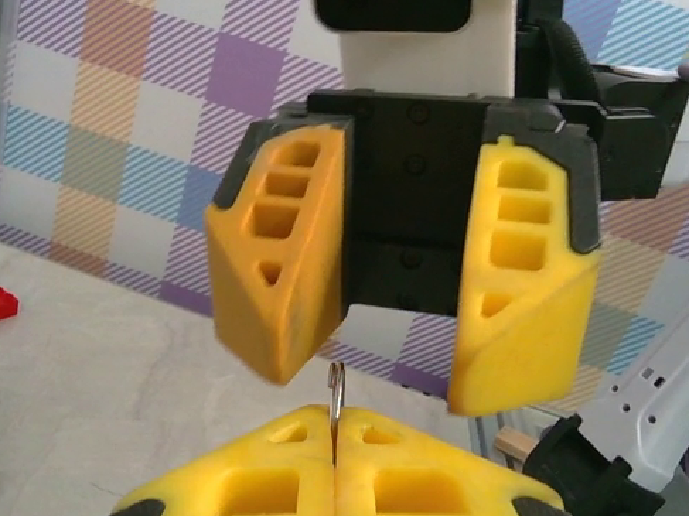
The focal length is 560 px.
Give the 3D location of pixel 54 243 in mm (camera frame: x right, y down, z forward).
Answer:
(-423, -21, 796)

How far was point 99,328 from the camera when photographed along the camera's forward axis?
24.22 inches

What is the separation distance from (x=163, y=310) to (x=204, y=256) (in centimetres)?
11.0

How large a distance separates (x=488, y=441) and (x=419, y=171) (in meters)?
0.574

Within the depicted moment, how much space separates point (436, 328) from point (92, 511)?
47.7 cm

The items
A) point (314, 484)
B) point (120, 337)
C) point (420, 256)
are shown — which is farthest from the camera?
point (120, 337)

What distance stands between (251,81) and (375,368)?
424mm

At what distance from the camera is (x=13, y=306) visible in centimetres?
58.2

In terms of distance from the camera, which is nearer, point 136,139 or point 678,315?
point 678,315

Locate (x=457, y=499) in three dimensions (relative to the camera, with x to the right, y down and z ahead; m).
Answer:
(0.014, 0.029, 0.069)

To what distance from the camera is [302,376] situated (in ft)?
2.163

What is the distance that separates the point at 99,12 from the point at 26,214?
309mm

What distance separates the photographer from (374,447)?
0.251 ft

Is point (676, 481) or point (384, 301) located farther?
point (676, 481)

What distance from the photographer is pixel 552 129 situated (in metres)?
0.137

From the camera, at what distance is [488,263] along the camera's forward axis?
10.4 centimetres

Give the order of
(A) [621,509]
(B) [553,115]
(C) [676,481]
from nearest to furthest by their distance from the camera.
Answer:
(B) [553,115], (A) [621,509], (C) [676,481]

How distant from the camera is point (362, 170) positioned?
161mm

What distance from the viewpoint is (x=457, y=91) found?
0.158 m

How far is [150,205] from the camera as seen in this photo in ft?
2.496

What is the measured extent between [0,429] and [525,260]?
1.595 ft

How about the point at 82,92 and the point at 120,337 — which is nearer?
the point at 120,337

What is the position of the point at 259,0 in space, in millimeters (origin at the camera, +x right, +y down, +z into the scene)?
(-103, -314, 657)
